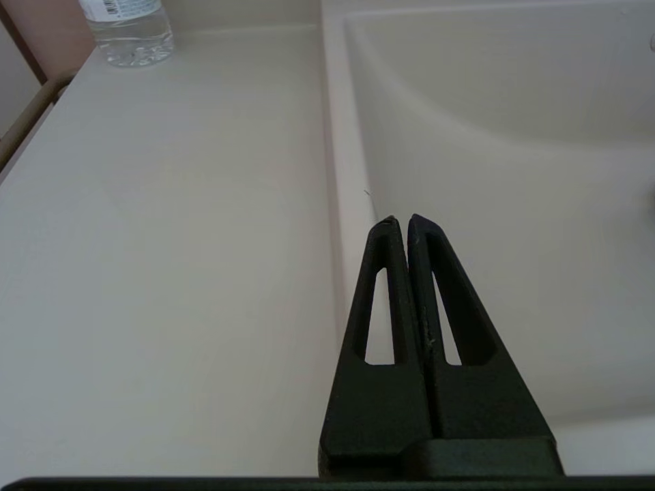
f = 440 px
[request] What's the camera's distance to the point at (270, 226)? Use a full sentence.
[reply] The image puts the point at (270, 226) at a depth of 273 mm.
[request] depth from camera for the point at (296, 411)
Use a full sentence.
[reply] From the lens, the point at (296, 411) is about 196 mm away.
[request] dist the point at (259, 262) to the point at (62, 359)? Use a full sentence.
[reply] A straight line from the point at (259, 262) to the point at (62, 359) would be 106 mm long.
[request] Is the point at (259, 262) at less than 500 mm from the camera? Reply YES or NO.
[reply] YES
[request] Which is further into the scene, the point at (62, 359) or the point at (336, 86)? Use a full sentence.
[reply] Of the point at (62, 359) and the point at (336, 86), the one with the larger depth is the point at (336, 86).
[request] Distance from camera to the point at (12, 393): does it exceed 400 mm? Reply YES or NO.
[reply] NO
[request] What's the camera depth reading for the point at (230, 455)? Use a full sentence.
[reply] The point at (230, 455) lies at roughly 186 mm from the camera.
